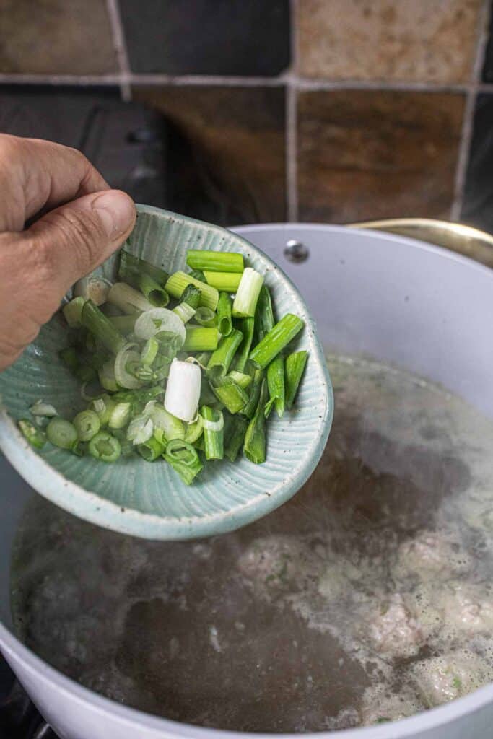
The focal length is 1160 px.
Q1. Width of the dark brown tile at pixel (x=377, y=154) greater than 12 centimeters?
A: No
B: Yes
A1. A

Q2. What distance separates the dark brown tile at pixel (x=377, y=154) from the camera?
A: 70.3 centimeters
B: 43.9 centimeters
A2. A

